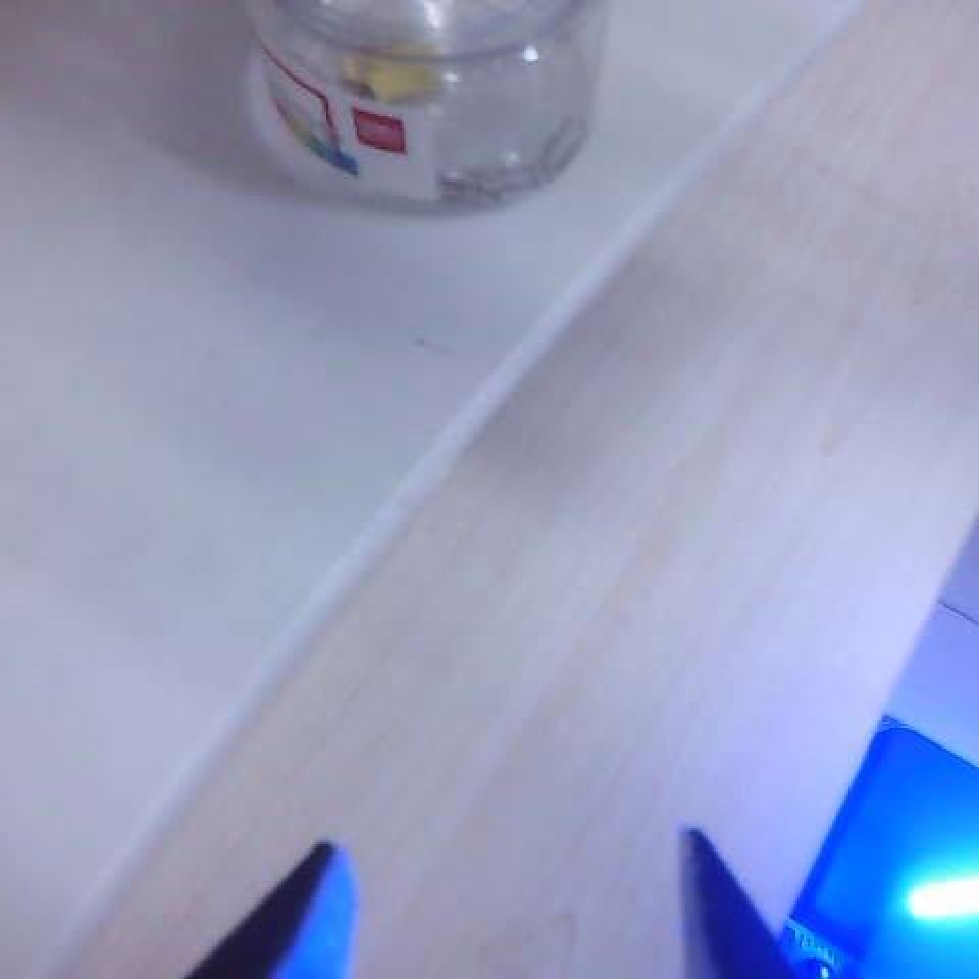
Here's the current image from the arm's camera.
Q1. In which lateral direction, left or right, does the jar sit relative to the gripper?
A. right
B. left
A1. B. left

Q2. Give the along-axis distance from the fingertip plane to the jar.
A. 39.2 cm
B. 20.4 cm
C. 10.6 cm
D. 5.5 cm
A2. B. 20.4 cm

